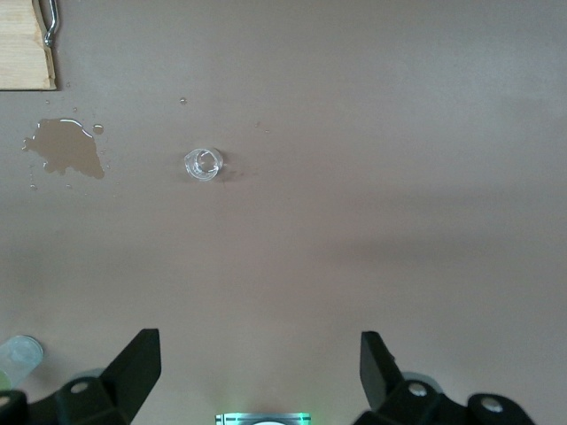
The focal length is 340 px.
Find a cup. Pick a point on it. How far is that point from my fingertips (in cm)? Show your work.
Where the fingertips would meet: pixel (263, 338), depth ≈ 16.4 cm
Cup: pixel (202, 164), depth ≈ 57.2 cm
Ahead = object depth − fingertip depth = 57.2 − 16.4 = 40.8 cm
Right of the fingertips ≈ -12.8 cm
Down from the fingertips ≈ -14.3 cm
Straight-line distance = √(ahead² + right² + down²) = √(40.8² + (-12.8)² + (-14.3)²) = 45.1 cm
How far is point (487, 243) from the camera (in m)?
0.62
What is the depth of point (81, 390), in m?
0.10
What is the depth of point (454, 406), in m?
0.10
